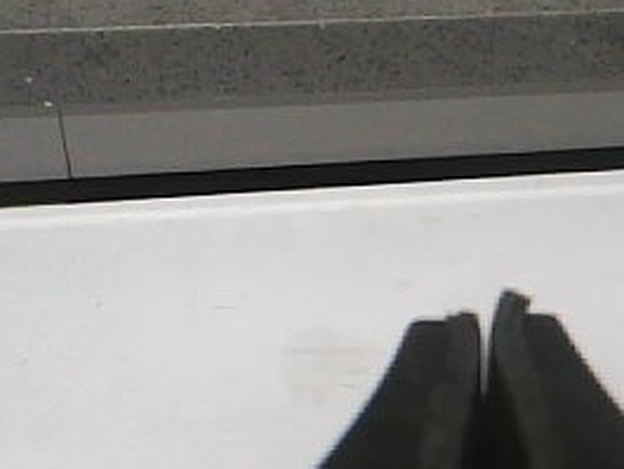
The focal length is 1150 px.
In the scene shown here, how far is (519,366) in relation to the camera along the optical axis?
0.107 m

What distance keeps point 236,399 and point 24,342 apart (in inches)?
3.89

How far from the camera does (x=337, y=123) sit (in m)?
0.588

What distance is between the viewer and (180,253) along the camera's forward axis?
56.4 centimetres

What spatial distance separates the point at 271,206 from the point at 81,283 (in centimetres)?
9.9

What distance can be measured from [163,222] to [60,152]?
0.063 metres

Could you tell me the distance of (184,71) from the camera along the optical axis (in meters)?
0.559

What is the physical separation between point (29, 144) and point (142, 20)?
90 millimetres

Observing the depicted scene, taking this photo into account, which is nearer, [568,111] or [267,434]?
[267,434]

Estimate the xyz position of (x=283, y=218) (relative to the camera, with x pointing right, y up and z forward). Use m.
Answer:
(-0.014, 0.008, 0.584)

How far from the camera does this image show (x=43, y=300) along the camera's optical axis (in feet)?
1.780

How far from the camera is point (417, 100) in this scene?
57.7 centimetres

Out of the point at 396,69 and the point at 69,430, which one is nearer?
the point at 69,430

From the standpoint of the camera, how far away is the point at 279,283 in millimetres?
542

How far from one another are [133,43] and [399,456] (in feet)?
1.568

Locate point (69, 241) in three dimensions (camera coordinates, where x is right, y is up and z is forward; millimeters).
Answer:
(-114, -2, 577)

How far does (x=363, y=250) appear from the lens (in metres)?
0.558

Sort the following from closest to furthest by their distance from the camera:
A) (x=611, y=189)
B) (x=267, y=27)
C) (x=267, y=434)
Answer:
(x=267, y=434) → (x=267, y=27) → (x=611, y=189)

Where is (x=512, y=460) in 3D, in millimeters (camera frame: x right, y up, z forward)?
(17, -19, 98)

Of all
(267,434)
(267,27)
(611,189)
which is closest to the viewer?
(267,434)

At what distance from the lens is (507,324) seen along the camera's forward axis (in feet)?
0.393

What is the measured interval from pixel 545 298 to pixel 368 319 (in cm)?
8.1

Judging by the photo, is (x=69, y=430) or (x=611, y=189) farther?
(x=611, y=189)
